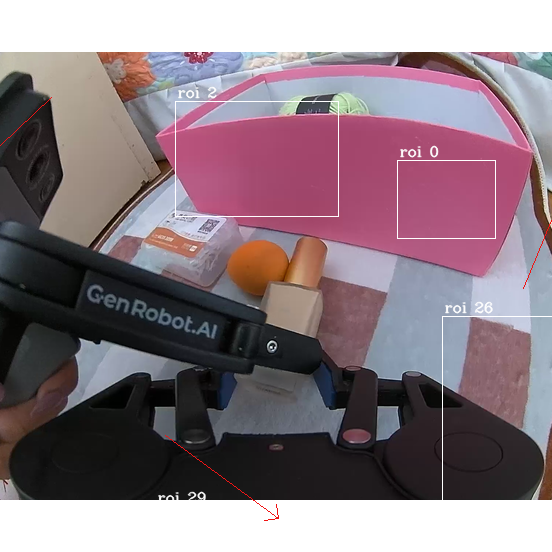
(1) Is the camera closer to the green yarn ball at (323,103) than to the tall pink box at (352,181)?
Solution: nope
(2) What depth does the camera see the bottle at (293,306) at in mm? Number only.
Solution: 143
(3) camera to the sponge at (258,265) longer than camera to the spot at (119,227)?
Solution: nope
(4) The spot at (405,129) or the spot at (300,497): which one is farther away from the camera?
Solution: spot at (405,129)
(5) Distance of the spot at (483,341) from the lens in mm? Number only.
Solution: 140
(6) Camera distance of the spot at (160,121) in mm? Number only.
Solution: 416
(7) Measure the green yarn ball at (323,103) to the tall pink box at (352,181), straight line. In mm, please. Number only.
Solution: 157
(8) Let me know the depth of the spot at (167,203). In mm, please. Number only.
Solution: 351
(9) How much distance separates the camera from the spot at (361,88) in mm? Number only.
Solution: 262
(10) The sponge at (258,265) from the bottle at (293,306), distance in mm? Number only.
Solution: 54
